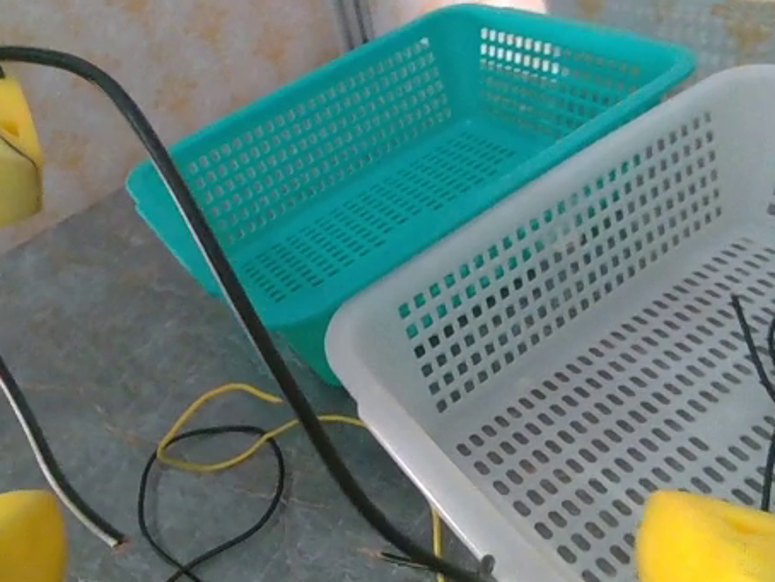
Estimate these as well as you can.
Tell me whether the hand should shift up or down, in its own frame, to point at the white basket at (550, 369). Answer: down
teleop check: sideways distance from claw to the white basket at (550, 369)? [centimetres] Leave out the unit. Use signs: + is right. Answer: 12.2
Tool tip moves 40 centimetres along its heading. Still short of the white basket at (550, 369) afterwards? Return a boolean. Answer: False
